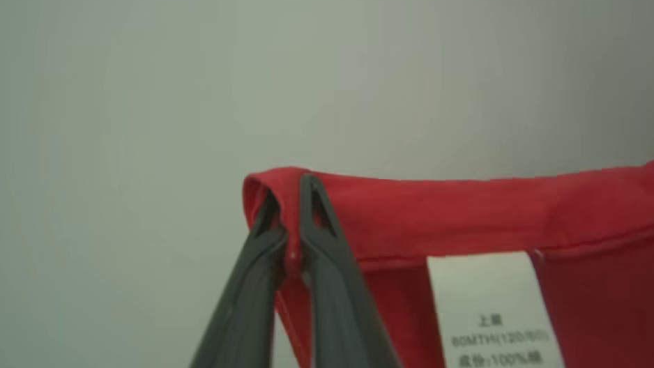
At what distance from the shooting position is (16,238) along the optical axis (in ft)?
1.105

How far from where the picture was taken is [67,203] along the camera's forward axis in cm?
35.1

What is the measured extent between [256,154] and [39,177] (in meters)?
0.245

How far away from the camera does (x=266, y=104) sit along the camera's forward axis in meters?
0.418

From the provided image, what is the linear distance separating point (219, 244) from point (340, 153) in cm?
17.2

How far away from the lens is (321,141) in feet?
1.327

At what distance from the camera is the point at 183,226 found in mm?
373

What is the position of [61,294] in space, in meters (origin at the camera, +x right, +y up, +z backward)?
(-0.288, -0.122, -0.348)

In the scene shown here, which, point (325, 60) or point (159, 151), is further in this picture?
point (325, 60)

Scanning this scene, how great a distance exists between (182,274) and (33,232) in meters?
0.169

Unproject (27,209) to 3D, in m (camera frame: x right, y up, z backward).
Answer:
(-0.329, -0.030, -0.341)

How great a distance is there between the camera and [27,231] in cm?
34.0

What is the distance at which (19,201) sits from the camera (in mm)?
339

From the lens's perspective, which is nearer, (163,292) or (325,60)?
(163,292)

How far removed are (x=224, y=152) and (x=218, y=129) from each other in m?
0.033

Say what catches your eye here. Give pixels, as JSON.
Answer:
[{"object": "white care label", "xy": [494, 323]}, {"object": "garment", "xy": [541, 219]}]

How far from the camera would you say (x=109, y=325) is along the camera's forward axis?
36.1cm
